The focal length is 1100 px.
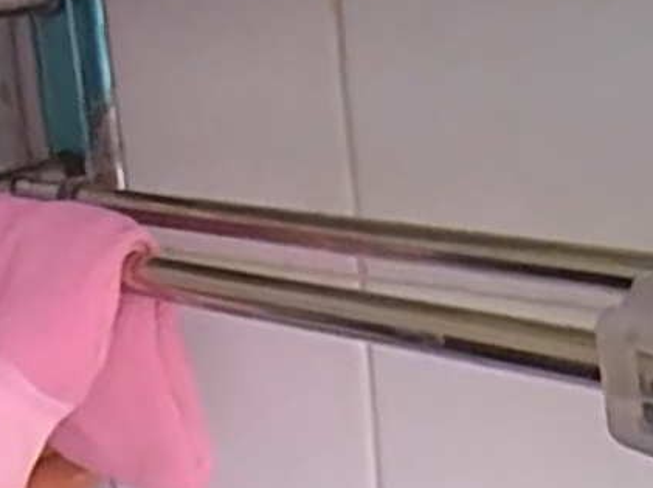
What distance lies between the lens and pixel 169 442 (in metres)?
0.330

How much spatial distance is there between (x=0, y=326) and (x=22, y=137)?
0.202 meters

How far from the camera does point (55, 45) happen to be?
41.9cm

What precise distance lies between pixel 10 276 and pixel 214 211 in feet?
0.249

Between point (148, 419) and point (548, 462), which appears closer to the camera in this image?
point (148, 419)

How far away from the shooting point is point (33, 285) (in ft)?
0.935

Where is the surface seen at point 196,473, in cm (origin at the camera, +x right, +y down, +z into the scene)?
(-4.0, 7.0, 34.0)

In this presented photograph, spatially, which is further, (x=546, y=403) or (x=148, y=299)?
(x=546, y=403)

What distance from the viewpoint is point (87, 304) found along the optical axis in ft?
0.912

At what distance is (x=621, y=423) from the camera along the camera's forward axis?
8.23 inches

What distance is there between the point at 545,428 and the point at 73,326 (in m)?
0.185

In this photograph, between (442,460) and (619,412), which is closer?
(619,412)

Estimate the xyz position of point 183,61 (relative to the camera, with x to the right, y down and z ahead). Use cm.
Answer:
(-5.1, -6.5, 38.9)

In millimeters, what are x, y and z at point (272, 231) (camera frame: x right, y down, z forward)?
(-16, -4, 329)

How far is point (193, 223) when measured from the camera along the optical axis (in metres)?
0.346

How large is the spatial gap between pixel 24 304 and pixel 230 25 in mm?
131

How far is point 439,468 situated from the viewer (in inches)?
15.55

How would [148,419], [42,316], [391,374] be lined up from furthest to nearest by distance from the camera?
[391,374] → [148,419] → [42,316]

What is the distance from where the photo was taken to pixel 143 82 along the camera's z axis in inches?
15.83

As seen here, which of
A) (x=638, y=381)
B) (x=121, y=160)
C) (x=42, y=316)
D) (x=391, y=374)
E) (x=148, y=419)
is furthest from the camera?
(x=121, y=160)

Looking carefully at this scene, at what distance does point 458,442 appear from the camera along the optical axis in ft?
1.286

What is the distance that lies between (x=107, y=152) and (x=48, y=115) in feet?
0.144

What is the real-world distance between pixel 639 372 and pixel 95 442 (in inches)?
7.06
